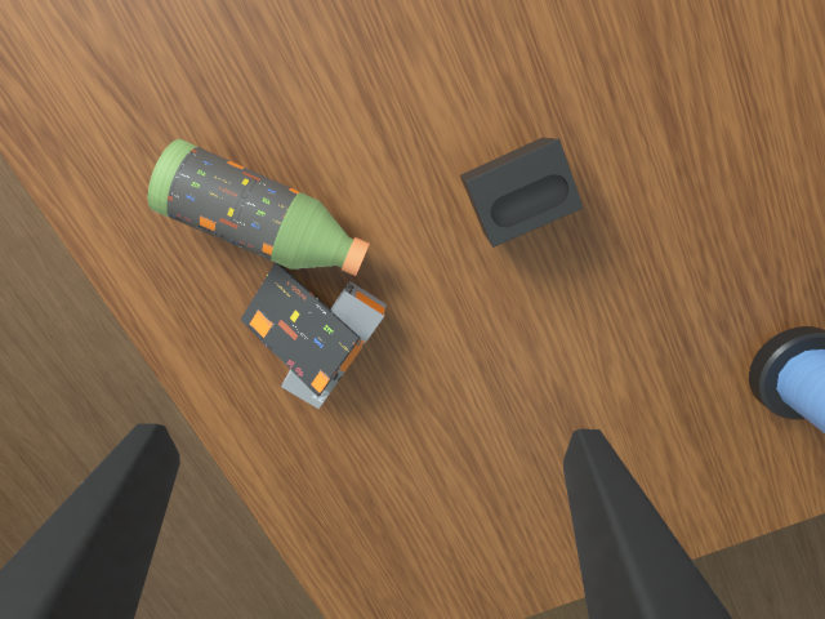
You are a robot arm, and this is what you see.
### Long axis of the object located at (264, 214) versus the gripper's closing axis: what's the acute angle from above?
24°

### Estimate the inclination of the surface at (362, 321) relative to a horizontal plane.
0°

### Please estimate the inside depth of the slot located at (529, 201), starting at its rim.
0.7 cm

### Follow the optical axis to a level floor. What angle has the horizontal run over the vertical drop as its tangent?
19°

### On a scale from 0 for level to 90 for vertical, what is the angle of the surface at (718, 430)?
0°

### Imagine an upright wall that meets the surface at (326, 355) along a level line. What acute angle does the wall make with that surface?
62°

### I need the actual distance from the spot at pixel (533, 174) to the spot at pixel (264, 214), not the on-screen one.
20.6 cm

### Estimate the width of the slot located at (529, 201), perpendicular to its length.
2.5 cm

